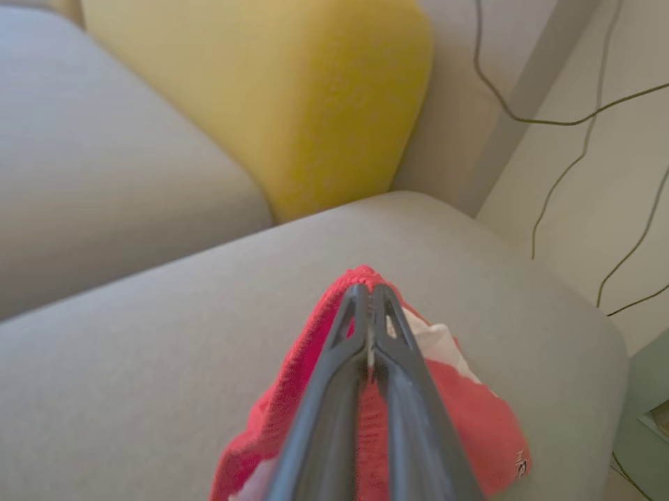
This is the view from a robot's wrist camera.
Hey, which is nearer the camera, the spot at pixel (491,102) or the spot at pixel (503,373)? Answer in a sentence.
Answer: Between the spot at pixel (491,102) and the spot at pixel (503,373), the lens is nearest to the spot at pixel (503,373).
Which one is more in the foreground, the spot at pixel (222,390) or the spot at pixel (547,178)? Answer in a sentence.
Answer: In the comparison between the spot at pixel (222,390) and the spot at pixel (547,178), the closer to the camera is the spot at pixel (222,390).
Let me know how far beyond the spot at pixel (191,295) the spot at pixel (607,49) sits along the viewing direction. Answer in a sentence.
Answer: The front-to-back separation from the spot at pixel (191,295) back to the spot at pixel (607,49) is 26.6 centimeters.
